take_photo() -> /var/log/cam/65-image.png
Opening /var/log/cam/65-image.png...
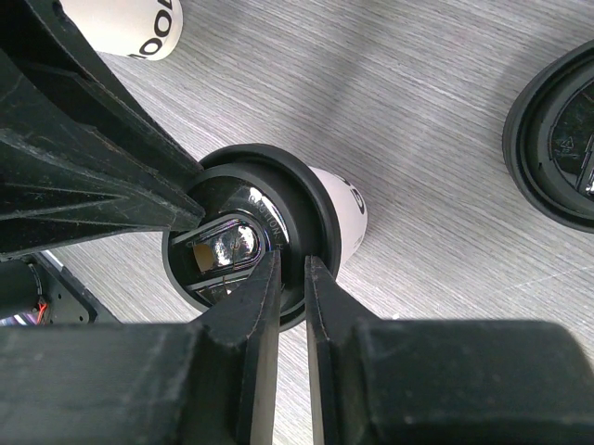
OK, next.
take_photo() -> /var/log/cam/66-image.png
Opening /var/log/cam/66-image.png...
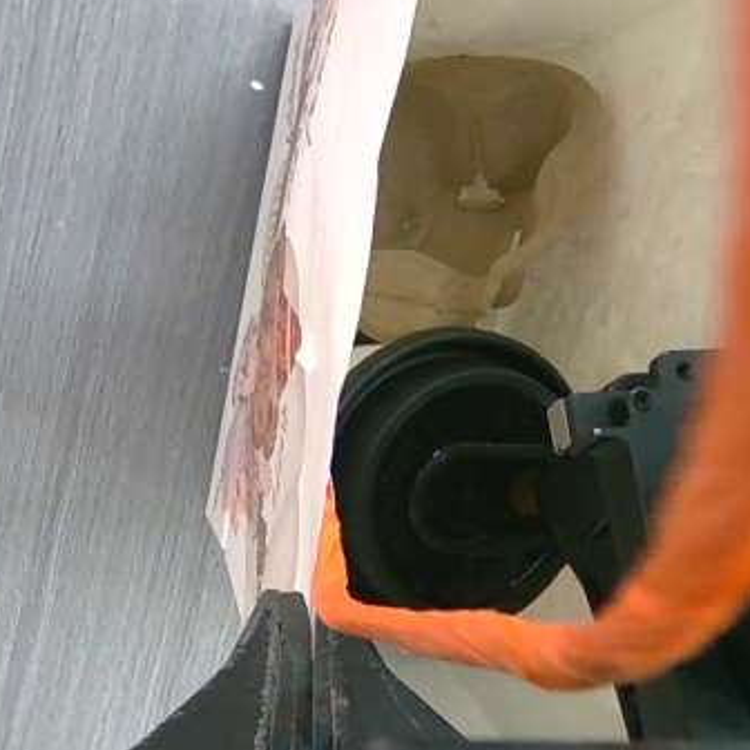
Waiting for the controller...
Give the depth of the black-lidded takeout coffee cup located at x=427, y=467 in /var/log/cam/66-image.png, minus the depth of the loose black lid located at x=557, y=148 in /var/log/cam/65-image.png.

7.6 centimetres

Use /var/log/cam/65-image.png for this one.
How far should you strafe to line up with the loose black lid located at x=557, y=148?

right 11.6 centimetres

